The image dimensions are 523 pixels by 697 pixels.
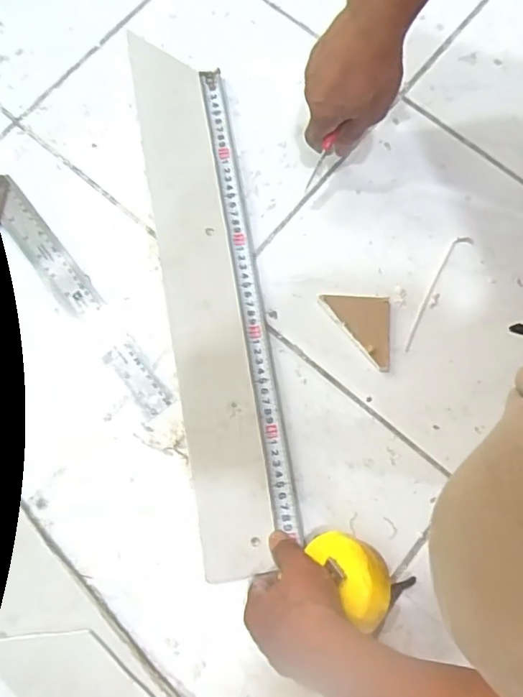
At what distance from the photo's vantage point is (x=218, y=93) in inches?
23.68

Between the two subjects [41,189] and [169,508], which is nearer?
[169,508]

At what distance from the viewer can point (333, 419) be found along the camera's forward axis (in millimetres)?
537

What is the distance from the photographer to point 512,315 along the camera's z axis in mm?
559

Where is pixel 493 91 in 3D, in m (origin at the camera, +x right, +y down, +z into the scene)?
(0.255, -0.283, 0.615)

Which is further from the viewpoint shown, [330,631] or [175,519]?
[175,519]

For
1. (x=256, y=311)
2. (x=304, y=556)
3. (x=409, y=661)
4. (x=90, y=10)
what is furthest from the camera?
(x=90, y=10)

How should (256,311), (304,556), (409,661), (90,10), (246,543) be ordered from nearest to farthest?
1. (409,661)
2. (304,556)
3. (246,543)
4. (256,311)
5. (90,10)

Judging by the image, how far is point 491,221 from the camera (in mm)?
577

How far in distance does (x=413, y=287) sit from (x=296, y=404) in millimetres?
170

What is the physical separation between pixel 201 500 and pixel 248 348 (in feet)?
0.488

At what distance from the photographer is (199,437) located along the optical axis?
0.519 m

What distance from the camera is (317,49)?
19.36 inches

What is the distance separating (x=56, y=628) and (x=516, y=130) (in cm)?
66.4

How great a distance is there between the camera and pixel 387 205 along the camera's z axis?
0.584 metres

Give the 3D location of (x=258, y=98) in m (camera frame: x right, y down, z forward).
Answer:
(-0.003, -0.272, 0.609)

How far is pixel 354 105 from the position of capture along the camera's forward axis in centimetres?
48.5

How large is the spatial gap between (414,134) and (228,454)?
392mm

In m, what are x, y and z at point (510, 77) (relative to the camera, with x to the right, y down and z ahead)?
(0.275, -0.300, 0.617)

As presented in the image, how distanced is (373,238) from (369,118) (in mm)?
120

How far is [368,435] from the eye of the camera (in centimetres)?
53.4

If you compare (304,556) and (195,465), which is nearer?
(304,556)

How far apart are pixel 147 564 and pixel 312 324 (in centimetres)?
27.3
